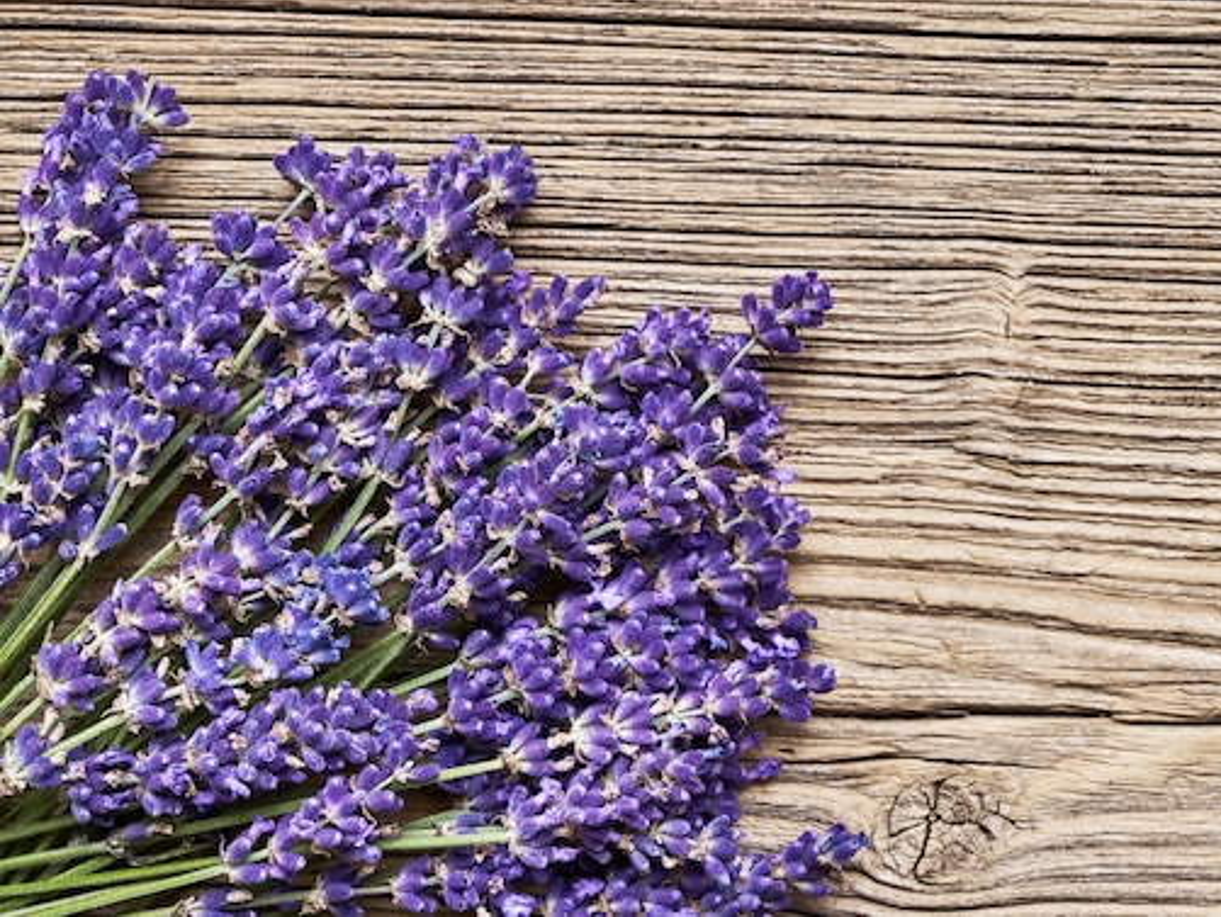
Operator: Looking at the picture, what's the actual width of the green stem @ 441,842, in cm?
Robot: Approximately 0.2 centimeters
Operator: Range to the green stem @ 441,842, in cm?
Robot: Approximately 36.4 centimeters
